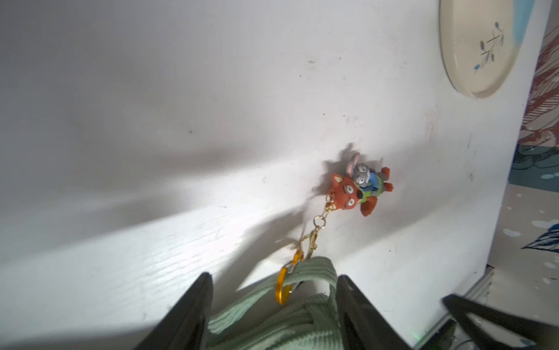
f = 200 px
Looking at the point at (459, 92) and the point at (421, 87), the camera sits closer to the point at (421, 87).
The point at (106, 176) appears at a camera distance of 99 mm.
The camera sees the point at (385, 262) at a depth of 243 mm.
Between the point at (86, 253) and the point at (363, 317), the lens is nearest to the point at (363, 317).
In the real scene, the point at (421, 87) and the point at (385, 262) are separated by 193 mm, point to point.
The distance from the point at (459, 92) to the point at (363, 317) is 301 mm.
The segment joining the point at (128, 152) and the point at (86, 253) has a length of 54 mm.
